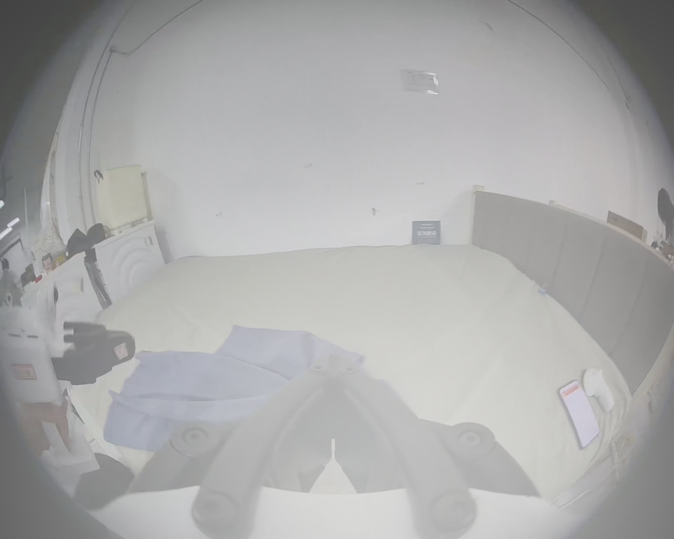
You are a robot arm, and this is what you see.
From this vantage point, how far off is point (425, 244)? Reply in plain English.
I'd estimate 106.4 cm.
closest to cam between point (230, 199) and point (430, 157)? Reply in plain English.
Point (430, 157) is nearer.
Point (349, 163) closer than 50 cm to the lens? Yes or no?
No
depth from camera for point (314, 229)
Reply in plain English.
Somewhere near 112.3 cm.
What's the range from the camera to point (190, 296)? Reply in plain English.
64.9 cm, roughly.
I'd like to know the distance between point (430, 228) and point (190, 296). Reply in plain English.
~124.4 cm
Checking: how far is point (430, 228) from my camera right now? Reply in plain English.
Roughly 106.2 cm from the viewpoint.
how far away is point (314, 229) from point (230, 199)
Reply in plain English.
Roughly 57.2 cm.
